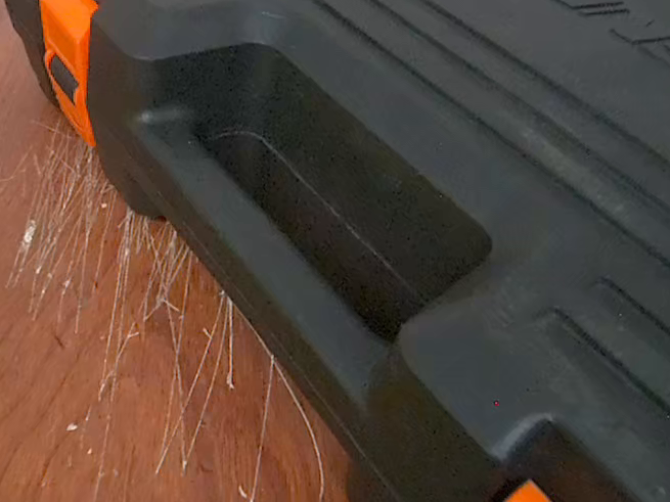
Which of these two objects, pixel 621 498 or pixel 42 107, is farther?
pixel 42 107

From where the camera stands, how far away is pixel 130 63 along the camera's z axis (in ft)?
0.687

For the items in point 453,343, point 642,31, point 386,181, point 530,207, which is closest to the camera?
point 453,343

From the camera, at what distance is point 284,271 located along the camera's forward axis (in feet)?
0.608

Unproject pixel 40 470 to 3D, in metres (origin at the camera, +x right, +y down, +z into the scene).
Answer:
(-0.086, 0.060, 0.187)

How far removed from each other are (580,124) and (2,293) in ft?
0.623

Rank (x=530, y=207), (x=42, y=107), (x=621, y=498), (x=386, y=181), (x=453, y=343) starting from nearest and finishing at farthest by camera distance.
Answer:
(x=621, y=498) → (x=453, y=343) → (x=530, y=207) → (x=386, y=181) → (x=42, y=107)

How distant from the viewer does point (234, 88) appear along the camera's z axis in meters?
0.230

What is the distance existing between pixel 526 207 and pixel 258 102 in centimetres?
9.9

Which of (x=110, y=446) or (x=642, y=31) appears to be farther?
(x=642, y=31)

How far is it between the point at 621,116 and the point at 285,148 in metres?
0.099

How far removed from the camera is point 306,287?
18.2 centimetres

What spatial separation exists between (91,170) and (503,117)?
0.545ft

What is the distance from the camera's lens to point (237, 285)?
0.195 m

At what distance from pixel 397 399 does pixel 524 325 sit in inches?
1.18

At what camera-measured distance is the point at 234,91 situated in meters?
0.230

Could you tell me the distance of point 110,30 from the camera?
0.703ft

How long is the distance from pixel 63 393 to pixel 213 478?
0.180 feet

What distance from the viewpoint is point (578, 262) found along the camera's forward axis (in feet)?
0.542

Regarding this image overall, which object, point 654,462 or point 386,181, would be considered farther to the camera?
point 386,181

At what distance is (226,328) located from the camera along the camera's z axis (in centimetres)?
23.4

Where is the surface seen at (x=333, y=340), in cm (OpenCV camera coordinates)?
(-0.2, 2.1, 17.2)

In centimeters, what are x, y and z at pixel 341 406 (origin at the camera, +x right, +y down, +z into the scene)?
(0.0, 3.6, 16.8)
